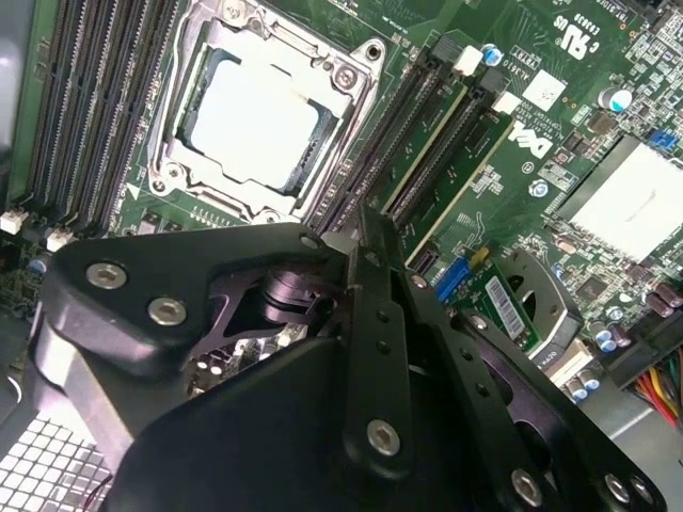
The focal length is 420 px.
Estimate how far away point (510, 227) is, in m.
0.198
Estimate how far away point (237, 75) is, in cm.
16.0
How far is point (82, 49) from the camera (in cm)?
16.2
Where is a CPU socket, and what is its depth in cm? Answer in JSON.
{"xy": [273, 101], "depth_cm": 16.5}
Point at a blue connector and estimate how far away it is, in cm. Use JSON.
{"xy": [456, 272], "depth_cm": 20.3}
